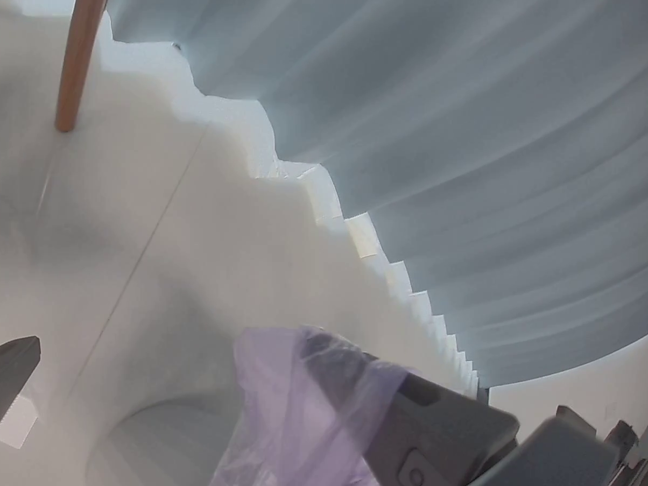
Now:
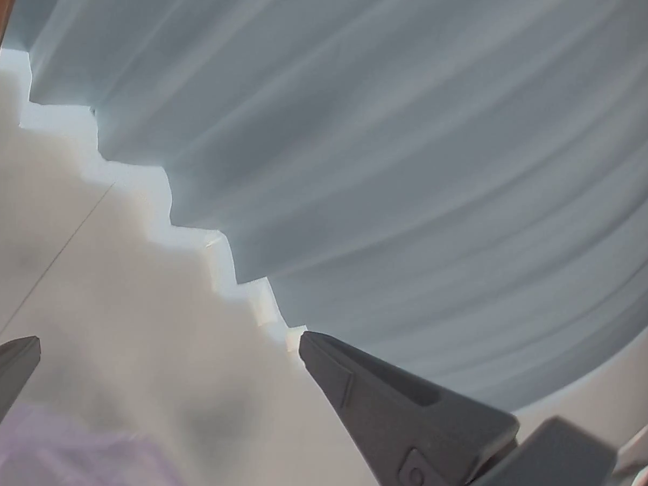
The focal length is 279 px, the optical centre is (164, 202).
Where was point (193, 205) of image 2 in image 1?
[298, 137]
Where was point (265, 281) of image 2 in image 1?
[366, 215]
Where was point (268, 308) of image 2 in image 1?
[369, 241]
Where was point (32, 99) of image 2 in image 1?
[116, 37]
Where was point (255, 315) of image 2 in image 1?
[357, 247]
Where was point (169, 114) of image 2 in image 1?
[274, 36]
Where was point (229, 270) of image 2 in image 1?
[332, 204]
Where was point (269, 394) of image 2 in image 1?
[371, 335]
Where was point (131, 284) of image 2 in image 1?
[244, 223]
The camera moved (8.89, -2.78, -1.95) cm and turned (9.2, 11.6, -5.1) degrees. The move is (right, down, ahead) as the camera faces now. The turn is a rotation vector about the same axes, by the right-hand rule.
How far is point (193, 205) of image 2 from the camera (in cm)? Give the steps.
Same point in image 1: (298, 137)
Lens distortion: too large to triangulate
Depth by eye: about 50.6 cm
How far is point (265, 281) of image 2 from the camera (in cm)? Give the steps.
Same point in image 1: (366, 215)
Lens distortion: too large to triangulate
Depth by eye: about 70.1 cm
